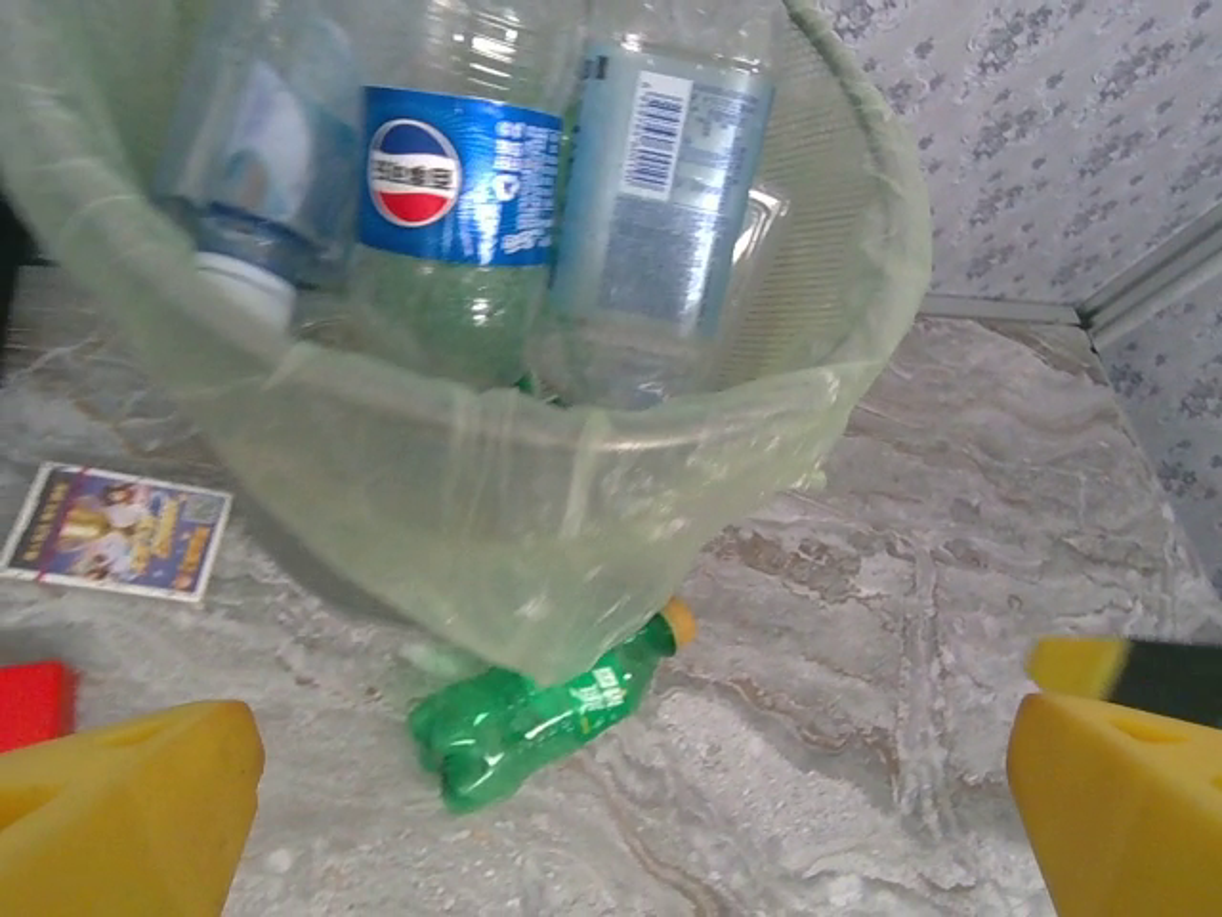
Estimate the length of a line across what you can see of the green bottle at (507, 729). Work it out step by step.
Physical span ≈ 12.5 cm
Edge pixels: (422, 765), (654, 669)
Span in the image = √((654 - 422)² + (765 - 669)²) = 251 px
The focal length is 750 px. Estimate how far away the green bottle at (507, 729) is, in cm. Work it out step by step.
Distance = focal length · physical span / span in the image = 750 · 12.5 / 251 = 37.4 cm
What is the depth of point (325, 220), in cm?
21.4
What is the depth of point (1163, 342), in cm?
75.9
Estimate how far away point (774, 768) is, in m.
0.45
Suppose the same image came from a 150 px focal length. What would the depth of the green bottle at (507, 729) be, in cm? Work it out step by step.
Distance = focal length · physical span / span in the image = 150 · 12.5 / 251 = 7.5 cm
